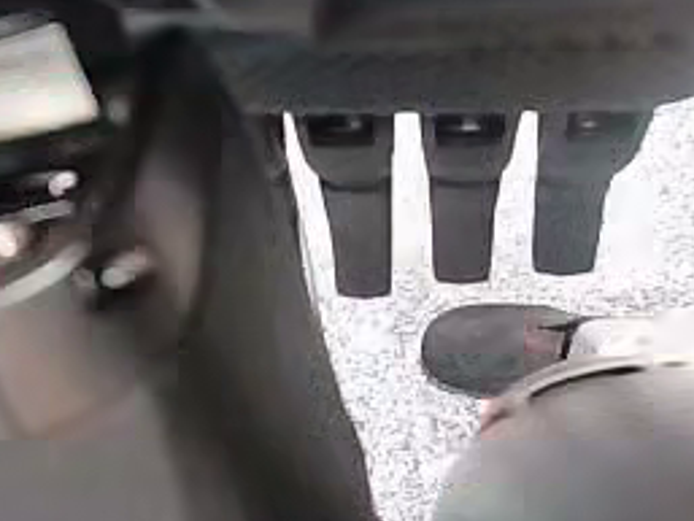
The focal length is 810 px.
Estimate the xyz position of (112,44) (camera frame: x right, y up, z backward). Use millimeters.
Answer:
(-17, 16, -63)

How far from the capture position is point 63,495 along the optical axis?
0.06 metres

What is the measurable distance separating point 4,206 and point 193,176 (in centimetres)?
1.4

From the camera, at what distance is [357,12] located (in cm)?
6.2

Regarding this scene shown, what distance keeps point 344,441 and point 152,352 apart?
0.03 metres

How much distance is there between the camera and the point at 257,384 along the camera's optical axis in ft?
0.22

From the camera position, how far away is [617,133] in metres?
0.10

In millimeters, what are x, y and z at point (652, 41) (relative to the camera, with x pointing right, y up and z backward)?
(24, 17, -66)

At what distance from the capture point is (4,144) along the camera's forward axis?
6.4 centimetres

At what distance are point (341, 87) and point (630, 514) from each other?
1.99 inches

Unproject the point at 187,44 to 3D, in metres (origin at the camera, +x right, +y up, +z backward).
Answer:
(-0.012, 0.016, -0.065)

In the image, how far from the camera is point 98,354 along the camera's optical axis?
57mm

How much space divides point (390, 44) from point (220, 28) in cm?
1.3

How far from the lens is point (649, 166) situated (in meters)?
0.77

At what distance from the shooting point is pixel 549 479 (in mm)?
88

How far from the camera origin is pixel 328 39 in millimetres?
65
